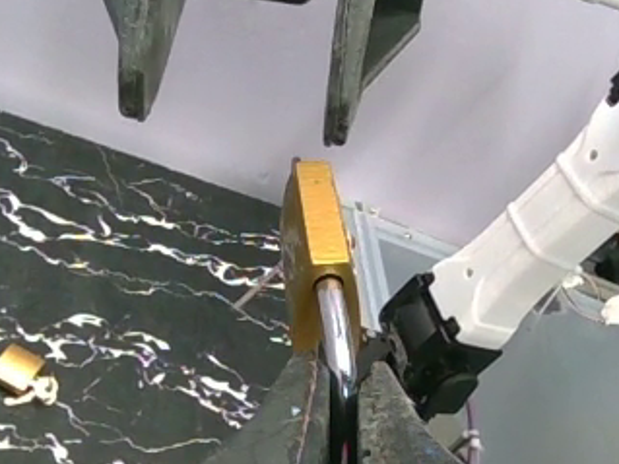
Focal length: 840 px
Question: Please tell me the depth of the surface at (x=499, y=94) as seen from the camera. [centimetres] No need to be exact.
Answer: 85 centimetres

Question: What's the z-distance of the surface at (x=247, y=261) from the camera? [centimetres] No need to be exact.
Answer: 78 centimetres

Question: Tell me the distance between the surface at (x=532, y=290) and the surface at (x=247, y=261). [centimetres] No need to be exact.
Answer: 29 centimetres

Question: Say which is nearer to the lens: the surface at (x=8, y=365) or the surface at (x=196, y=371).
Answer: the surface at (x=8, y=365)

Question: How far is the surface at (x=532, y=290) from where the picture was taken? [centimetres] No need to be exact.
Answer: 58 centimetres

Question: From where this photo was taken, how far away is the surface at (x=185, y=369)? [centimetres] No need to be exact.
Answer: 65 centimetres

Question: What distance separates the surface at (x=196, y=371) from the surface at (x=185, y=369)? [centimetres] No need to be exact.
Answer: 1 centimetre

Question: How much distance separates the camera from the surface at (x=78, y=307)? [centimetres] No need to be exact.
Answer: 64 centimetres

